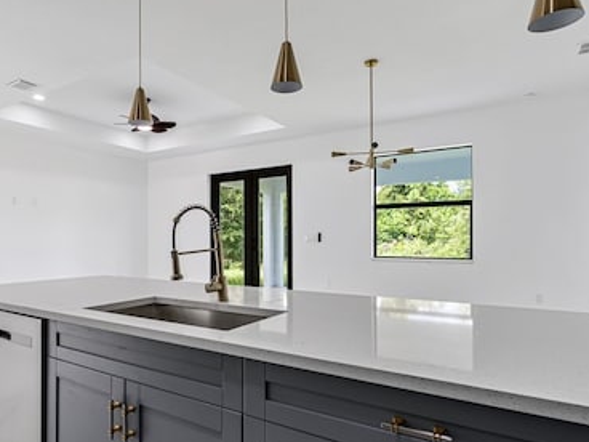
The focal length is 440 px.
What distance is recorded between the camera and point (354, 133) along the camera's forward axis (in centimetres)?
662

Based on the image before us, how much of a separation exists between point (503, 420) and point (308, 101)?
4.66 metres

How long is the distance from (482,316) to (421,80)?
11.6ft

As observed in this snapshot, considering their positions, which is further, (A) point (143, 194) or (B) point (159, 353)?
(A) point (143, 194)

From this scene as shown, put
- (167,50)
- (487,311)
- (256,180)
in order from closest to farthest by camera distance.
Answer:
(487,311)
(167,50)
(256,180)

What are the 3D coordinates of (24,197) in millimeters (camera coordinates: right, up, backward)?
(-4147, 363, -6222)

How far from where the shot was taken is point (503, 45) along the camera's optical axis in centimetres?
390

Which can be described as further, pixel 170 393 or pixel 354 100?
pixel 354 100

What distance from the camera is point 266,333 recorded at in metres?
1.26

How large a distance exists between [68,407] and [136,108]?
1602mm

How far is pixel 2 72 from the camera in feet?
12.7

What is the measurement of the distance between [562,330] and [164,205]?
762 centimetres

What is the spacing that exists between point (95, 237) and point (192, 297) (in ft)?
20.0

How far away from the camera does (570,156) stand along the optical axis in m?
5.44

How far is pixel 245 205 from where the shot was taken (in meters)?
7.54

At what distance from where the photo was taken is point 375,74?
173 inches

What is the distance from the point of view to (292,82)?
190 centimetres

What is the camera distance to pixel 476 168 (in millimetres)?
5877

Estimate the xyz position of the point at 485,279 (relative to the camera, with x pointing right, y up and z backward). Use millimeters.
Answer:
(2276, -732, -5783)

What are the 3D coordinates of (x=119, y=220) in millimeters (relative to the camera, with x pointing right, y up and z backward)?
(-3297, 16, -7814)

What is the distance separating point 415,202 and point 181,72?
357 cm

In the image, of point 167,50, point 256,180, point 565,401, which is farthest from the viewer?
point 256,180

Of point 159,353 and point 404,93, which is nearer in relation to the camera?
point 159,353
